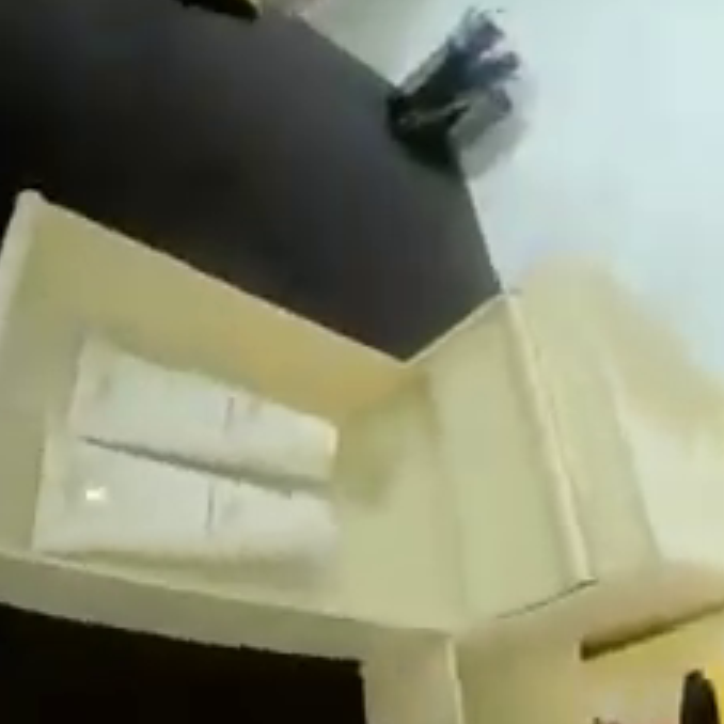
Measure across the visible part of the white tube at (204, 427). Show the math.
Physical span ≈ 11.3 cm
Endpoints: (75, 382), (329, 471)
Span in pixels = √((329 − 75)² + (471 − 382)²) = 269 px
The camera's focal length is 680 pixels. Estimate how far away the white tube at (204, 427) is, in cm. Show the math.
Depth = focal length × physical span ÷ span in pixels = 680 × 11.3 ÷ 269 = 28.6 cm
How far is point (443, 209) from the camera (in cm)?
60.2
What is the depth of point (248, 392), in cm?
30.5
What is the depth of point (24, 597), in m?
0.19
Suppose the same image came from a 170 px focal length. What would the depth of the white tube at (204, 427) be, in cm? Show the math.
Depth = focal length × physical span ÷ span in pixels = 170 × 11.3 ÷ 269 = 7.1 cm
